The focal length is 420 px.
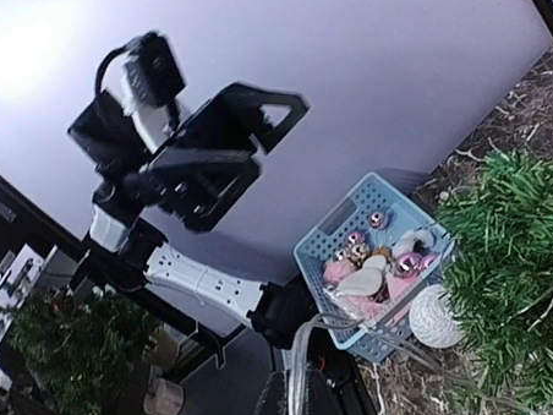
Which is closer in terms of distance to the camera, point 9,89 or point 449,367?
point 449,367

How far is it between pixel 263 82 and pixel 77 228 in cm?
44.5

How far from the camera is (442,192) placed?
689 millimetres

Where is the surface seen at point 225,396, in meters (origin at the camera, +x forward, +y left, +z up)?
(0.775, 0.102, -0.374)

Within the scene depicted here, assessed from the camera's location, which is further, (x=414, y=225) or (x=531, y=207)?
(x=414, y=225)

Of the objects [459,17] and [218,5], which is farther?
[459,17]

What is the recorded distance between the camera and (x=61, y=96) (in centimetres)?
64.2

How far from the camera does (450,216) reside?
25.8 cm

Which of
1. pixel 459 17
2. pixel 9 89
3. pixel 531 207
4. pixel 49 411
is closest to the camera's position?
pixel 531 207

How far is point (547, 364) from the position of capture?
227 millimetres

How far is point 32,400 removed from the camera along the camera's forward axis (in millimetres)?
2739

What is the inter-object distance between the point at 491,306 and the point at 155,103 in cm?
27.3

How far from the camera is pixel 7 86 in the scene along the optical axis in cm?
61.7

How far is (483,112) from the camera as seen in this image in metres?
0.761

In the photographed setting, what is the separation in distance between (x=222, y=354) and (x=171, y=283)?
12.68 inches

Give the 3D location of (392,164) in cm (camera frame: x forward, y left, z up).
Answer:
(78.0, -22.1, 8.1)

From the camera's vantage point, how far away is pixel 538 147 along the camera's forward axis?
564mm

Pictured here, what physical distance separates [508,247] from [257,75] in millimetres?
539

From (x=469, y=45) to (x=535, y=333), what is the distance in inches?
25.16

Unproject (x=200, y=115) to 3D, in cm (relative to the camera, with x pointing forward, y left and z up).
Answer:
(32.3, 6.1, 7.2)

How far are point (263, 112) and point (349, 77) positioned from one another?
1.347ft

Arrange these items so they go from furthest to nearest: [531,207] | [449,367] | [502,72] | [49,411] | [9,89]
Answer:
1. [49,411]
2. [502,72]
3. [9,89]
4. [449,367]
5. [531,207]

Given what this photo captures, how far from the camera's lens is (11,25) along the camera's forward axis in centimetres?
57.4
